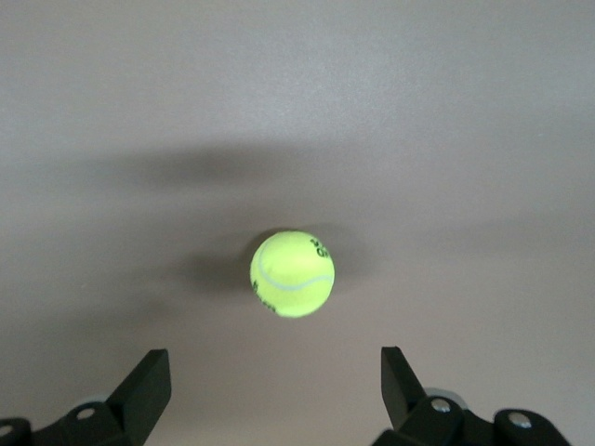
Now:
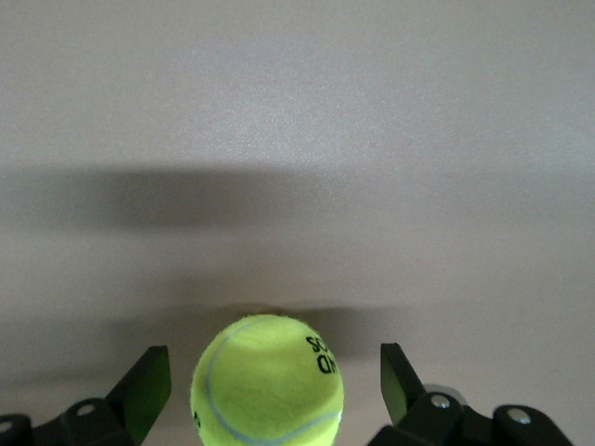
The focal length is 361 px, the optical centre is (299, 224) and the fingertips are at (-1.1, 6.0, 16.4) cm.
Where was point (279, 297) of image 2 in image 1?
[292, 222]
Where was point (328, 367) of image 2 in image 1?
[323, 253]
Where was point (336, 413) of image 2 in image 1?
[330, 278]
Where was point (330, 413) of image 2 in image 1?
[325, 277]
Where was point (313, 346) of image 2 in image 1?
[314, 243]
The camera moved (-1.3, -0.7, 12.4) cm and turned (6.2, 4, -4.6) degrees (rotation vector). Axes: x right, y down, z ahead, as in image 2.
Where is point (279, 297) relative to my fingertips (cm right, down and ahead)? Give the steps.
Same point in image 1: (292, 222)
Lens distortion: small
Without the rotation = (292, 222) rotated by (-6.2, -4, 4.6) degrees = (265, 260)
Parallax in y = 260 - 297 = -37 px
Pixels from centre = 260 - 224 = 36 px
Depth = (focal length × move down - pixels from centre × move ahead) / parallax = (361 × (-0.7) - 36 × 12.4) / (-37) = (-252.7 - 446.4) / (-37) = -699.1 / (-37) = 18.9 cm
Right of the camera = (x - centre x) × depth / focal length = (279 - 299) × 18.9 / 361 = -1.0 cm
Down from the camera = (y - centre y) × depth / focal length = (297 - 224) × 18.9 / 361 = 3.8 cm
From the fingertips = (right, down, depth) - fingertips = (-1.0, 3.8, 18.9) - (-1.1, 6.0, 16.4) = (0.1, -2.2, 2.5) cm
Would the fingertips close on that exact spot? no
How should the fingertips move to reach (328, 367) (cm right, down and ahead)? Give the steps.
Same point in image 1: (323, 253)
Lens distortion: small
Without the rotation = (323, 253) rotated by (-6.2, -4, 4.6) degrees = (294, 294)
Parallax in y = 294 - 367 = -73 px
Pixels from centre = 294 - 224 = 70 px
Depth = (focal length × move down - pixels from centre × move ahead) / parallax = (361 × (-0.7) - 70 × 12.4) / (-73) = (-252.7 - 868) / (-73) = -1120.7 / (-73) = 15.4 cm
Right of the camera = (x - centre x) × depth / focal length = (328 - 299) × 15.4 / 361 = 1.2 cm
Down from the camera = (y - centre y) × depth / focal length = (367 - 224) × 15.4 / 361 = 6.1 cm
From the fingertips = (right, down, depth) - fingertips = (1.2, 6.1, 15.4) - (-1.1, 6.0, 16.4) = (2.3, 0.1, -1.0) cm
Would the fingertips close on that exact spot? maybe
